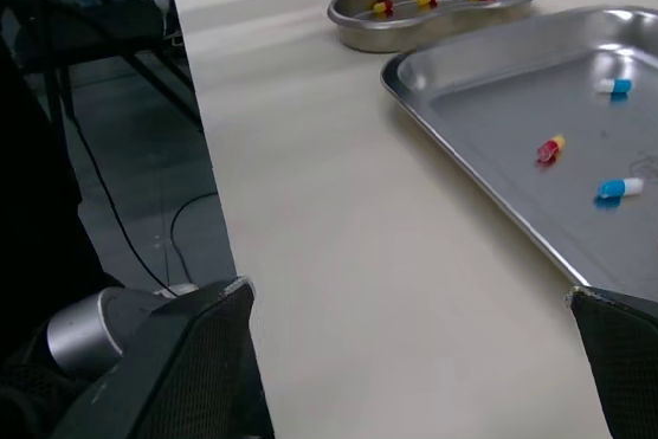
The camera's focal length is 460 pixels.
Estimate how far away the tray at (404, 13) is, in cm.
37.6
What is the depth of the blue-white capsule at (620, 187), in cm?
23.0
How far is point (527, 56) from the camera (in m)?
0.321
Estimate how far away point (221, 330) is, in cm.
8.3
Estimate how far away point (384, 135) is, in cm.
27.5
